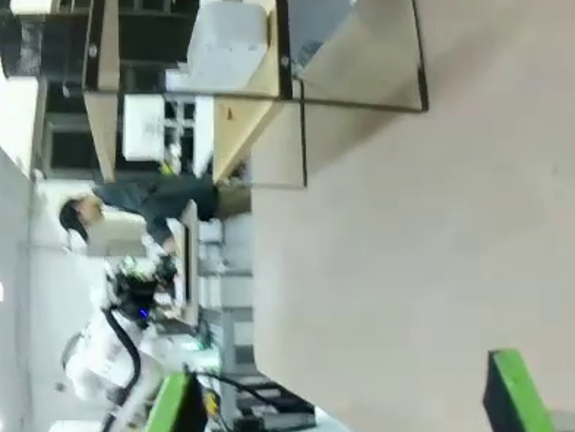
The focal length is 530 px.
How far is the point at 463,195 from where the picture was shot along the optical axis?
48.9cm

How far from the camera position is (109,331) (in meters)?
1.195

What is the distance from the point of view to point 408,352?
58.3 centimetres

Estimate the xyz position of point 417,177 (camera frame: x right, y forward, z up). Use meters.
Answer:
(0.145, 0.580, 0.042)

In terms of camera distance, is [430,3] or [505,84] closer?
[505,84]

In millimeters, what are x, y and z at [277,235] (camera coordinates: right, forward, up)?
(-24, 1232, -44)

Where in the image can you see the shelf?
(264, 78)

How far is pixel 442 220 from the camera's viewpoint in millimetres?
525

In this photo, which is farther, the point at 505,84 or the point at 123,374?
the point at 123,374

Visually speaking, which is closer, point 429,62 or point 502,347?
point 502,347

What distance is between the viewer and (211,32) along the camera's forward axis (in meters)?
0.573

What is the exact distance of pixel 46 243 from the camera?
20.254ft

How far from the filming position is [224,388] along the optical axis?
8.889 ft

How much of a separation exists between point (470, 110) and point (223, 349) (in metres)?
2.550

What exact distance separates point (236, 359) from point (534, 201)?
264.1 cm

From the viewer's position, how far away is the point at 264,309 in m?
1.301

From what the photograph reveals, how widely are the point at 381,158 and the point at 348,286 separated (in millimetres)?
201

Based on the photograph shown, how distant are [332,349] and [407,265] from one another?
286 millimetres
